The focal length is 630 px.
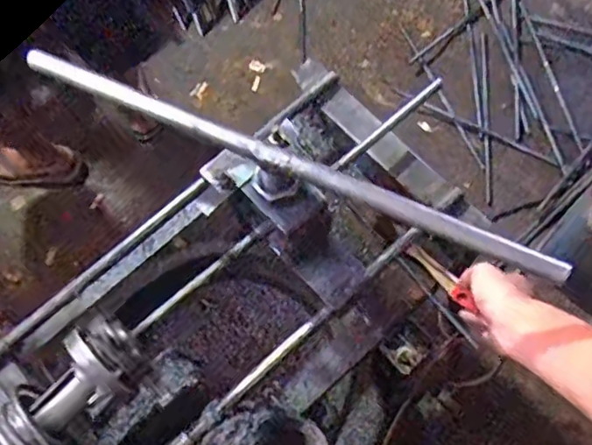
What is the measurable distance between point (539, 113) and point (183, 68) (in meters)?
0.892

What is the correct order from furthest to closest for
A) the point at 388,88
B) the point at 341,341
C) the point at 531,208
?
the point at 388,88, the point at 531,208, the point at 341,341

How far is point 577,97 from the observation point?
1537 mm

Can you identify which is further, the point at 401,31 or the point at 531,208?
the point at 401,31

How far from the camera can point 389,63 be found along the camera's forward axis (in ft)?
5.256

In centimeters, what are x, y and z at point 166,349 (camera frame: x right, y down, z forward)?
(-15.9, 15.6, 77.2)

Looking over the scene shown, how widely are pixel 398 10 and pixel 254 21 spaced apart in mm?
381

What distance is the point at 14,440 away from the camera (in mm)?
577

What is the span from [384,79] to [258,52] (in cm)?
33.0

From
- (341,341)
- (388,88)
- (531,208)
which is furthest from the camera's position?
(388,88)

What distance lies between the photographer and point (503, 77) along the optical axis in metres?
1.568

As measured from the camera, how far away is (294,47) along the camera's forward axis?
5.352 ft

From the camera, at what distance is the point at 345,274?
0.650 m

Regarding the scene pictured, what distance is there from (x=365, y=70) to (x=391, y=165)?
93.0 centimetres

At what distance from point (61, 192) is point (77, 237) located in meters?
0.113

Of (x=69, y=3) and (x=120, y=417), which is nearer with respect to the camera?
(x=120, y=417)

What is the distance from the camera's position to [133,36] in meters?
1.572

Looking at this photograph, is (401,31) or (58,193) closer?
(58,193)

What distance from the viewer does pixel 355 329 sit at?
743mm

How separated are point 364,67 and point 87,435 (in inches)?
45.66

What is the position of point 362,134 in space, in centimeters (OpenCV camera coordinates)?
(7.9, -10.3, 73.8)

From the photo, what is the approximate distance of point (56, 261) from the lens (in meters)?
1.465

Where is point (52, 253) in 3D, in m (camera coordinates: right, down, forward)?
(-0.569, 0.072, 1.466)
